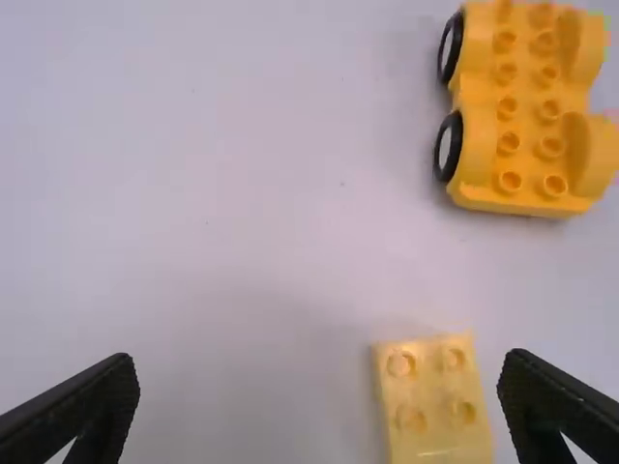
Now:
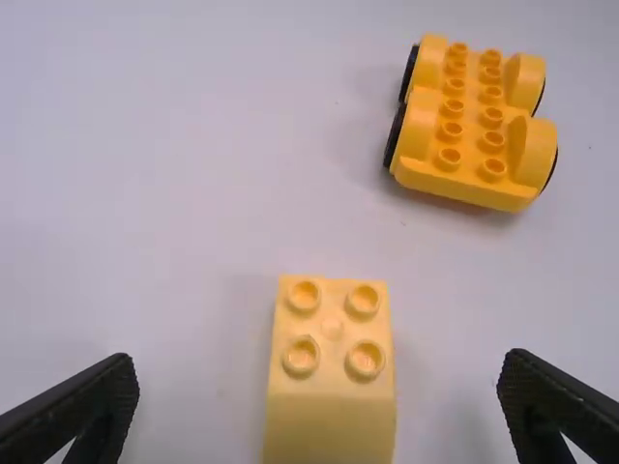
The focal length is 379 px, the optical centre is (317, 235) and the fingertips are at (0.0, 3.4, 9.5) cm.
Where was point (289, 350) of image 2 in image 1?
[400, 416]
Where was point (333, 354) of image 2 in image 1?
[436, 414]
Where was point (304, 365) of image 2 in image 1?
[416, 429]
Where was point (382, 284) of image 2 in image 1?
[466, 341]
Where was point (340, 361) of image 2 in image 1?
[443, 420]
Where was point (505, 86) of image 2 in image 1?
[561, 61]
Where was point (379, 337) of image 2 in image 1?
[471, 394]
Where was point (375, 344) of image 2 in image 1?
[470, 404]
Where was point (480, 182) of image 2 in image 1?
[540, 202]
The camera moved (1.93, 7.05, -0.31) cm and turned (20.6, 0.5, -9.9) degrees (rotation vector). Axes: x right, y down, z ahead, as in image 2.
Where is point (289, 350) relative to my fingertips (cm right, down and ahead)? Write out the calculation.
In image 1: (400, 416)
Lens distortion: small
With the camera's turn undone = (400, 416) rotated by (-20.6, -0.5, 9.9) degrees = (365, 645)
Disparity in y = 645 - 350 = 295 px
Pixels from centre = 645 - 235 = 410 px
Depth = (focal length × move down - pixels from centre × move ahead) / disparity = (379 × 7.05 - 410 × (-0.31)) / 295 = (2671.95 - (-127.1)) / 295 = 2799.05 / 295 = 9.5 cm
Right of the camera = (x - centre x) × depth / focal length = (289 - 317) × 9.5 / 379 = -0.7 cm
Down from the camera = (y - centre y) × depth / focal length = (350 - 235) × 9.5 / 379 = 2.9 cm
From the fingertips = (right, down, depth) - fingertips = (-0.7, 2.9, 9.5) - (0.0, 3.4, 9.5) = (-0.7, -0.5, 0.0) cm
Would closing now pinch that exact spot? yes
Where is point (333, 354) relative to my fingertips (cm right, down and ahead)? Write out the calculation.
In image 1: (436, 414)
Lens distortion: small
With the camera's turn undone = (436, 414) rotated by (-20.6, -0.5, 9.9) degrees = (412, 651)
Disparity in y = 651 - 354 = 297 px
Pixels from centre = 651 - 235 = 416 px
Depth = (focal length × move down - pixels from centre × move ahead) / disparity = (379 × 7.05 - 416 × (-0.31)) / 297 = (2671.95 - (-128.96)) / 297 = 2800.91 / 297 = 9.4 cm
Right of the camera = (x - centre x) × depth / focal length = (333 - 317) × 9.4 / 379 = 0.4 cm
Down from the camera = (y - centre y) × depth / focal length = (354 - 235) × 9.4 / 379 = 3.0 cm
From the fingertips = (right, down, depth) - fingertips = (0.4, 3.0, 9.4) - (0.0, 3.4, 9.5) = (0.4, -0.4, -0.1) cm
Would closing now pinch that exact spot? yes
